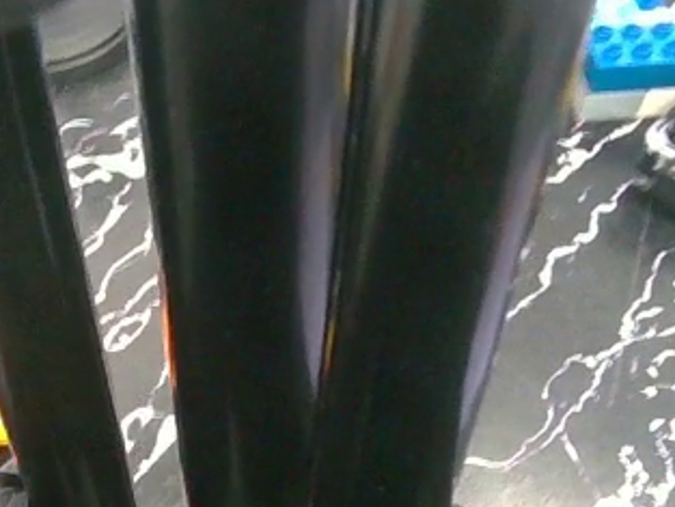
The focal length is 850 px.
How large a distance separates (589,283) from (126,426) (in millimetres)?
230

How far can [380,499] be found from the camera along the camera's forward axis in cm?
7.2

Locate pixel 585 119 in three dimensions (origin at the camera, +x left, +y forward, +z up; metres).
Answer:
(-0.134, 0.494, 0.072)

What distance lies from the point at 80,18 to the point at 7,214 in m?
0.484

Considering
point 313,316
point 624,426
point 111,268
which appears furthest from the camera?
point 111,268

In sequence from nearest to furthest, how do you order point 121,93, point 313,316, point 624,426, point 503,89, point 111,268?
point 503,89 < point 313,316 < point 624,426 < point 111,268 < point 121,93

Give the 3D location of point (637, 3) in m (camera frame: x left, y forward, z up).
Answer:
(-0.169, 0.525, 0.142)

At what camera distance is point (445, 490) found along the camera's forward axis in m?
0.074

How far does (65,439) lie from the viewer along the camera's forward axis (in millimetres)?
75

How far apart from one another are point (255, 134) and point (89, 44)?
1.535 ft

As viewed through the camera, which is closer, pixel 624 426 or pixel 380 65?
pixel 380 65

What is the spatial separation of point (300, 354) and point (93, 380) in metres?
0.019

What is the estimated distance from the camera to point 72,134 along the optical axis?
0.467 m

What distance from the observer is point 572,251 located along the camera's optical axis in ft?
1.434

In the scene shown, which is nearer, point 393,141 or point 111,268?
point 393,141

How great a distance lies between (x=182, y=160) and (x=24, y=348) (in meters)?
0.021

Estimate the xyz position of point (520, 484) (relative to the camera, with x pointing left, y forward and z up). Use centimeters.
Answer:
(-7.6, 35.7, -9.6)

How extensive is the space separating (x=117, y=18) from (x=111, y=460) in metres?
0.470

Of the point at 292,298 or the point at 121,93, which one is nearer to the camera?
the point at 292,298

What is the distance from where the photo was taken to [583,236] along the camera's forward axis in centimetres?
44.3

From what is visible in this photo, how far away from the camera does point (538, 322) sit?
0.409m

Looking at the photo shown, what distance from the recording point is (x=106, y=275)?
410mm

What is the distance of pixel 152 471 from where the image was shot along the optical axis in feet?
1.145
